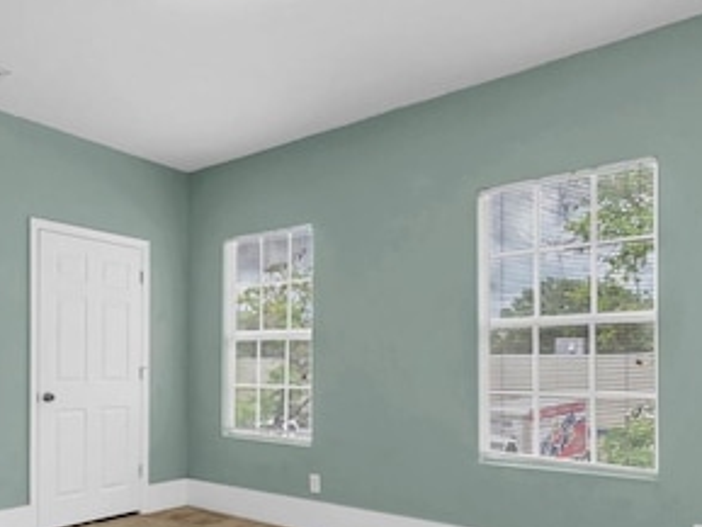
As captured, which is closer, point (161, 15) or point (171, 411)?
point (161, 15)

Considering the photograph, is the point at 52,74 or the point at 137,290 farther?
the point at 137,290

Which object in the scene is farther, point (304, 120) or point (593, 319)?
point (304, 120)

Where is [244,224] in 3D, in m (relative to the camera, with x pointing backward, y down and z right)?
(-5.10, -0.27, -0.86)

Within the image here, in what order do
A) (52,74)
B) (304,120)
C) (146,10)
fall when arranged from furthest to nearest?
(304,120) > (52,74) > (146,10)

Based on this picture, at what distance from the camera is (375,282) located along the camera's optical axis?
14.1ft

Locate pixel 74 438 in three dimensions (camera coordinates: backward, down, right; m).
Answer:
(-4.31, 1.26, -2.00)

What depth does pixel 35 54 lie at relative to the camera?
3.54 metres

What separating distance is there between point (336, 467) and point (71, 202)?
2.67 metres

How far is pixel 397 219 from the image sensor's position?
425 cm

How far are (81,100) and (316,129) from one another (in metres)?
1.57

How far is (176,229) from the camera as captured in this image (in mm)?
5364

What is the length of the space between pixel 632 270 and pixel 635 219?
0.86 feet

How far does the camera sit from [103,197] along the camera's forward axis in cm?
481

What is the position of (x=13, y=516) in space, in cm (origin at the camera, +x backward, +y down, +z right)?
(-385, 166, -223)

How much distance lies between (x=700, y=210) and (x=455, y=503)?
2.00 m

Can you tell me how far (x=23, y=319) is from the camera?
13.7 feet

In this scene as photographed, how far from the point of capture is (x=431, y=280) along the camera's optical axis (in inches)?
159

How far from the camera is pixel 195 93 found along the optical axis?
13.3ft

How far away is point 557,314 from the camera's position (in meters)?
3.58

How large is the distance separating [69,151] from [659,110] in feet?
12.2

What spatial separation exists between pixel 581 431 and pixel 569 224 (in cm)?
111

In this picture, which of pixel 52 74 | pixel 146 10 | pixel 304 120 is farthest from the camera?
pixel 304 120
